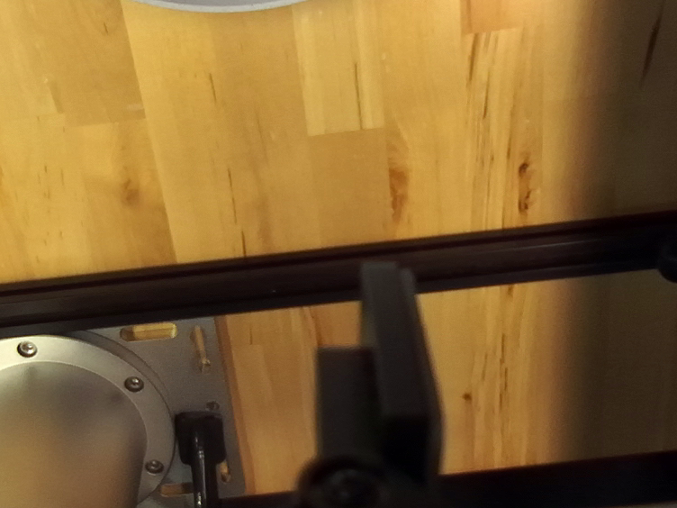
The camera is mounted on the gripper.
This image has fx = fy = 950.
Tell me the distance between the camera and the surface at <256, 315>. (in inches) Number only. Answer: 18.8
Distance from the surface at <250, 234> to the surface at <194, 197>? (in inches) Number only. Answer: 1.3
What's the camera depth reading for the surface at <250, 234>? (in inches) Number only. Answer: 18.1
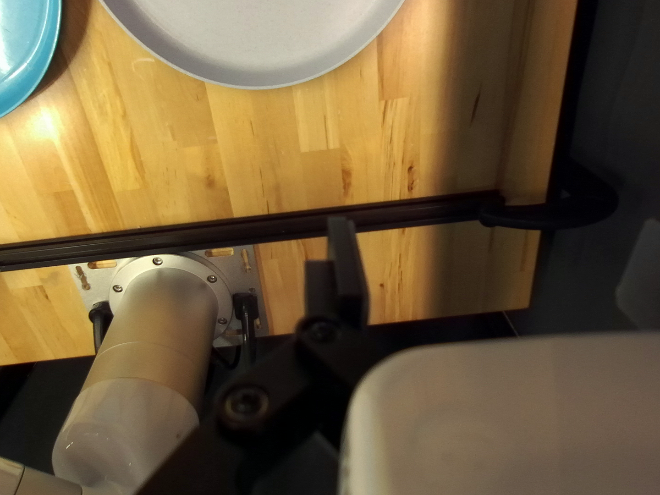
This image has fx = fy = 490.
Tell me the distance between the camera and the surface at <88, 116>. (in inches) Number only. Answer: 15.6
Distance from the surface at <351, 388> to the surface at <88, 116>? (in inches) Number only. Answer: 15.6
What's the camera depth reading for the surface at <191, 191>? (in inches) Number only. Answer: 17.4
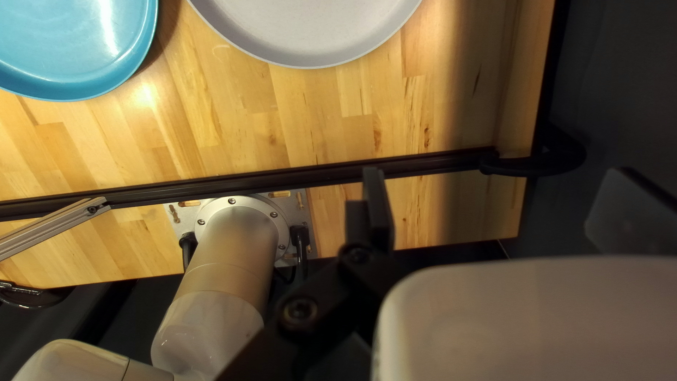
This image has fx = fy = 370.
Tell me the distance between the camera and the surface at <622, 350>. (in inches) Number only. Answer: 2.4
Distance from the surface at <119, 188> to the surface at <622, 336>? (in inches) Number only. Answer: 20.8
What's the camera depth reading for the surface at <206, 195>? (in inches) Number only. Answer: 18.5
